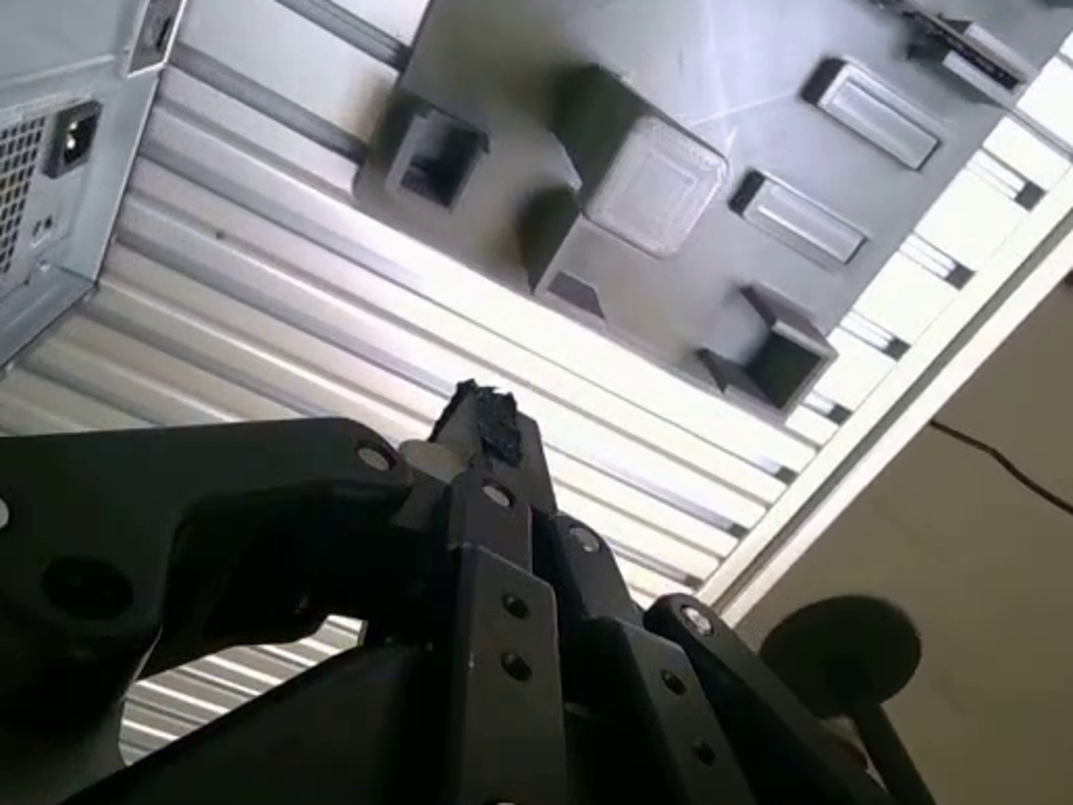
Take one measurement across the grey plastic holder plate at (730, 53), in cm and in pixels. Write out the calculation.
Actual size ≈ 21.5 cm
Edges: (430, 11), (901, 241)
Size in pixels = √((901 - 430)² + (241 - 11)²) = 524 px
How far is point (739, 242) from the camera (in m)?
0.347
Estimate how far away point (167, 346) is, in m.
0.378
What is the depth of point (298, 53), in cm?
31.4
